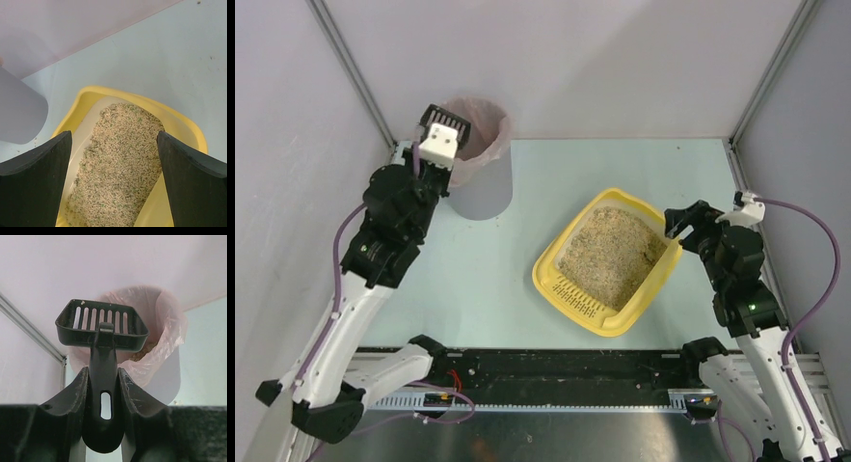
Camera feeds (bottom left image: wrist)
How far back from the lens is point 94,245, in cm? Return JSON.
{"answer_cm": 49.7}
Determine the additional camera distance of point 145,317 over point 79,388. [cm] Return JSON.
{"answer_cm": 36.9}
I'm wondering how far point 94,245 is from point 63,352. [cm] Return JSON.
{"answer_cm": 46.9}
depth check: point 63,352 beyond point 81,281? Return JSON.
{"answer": true}
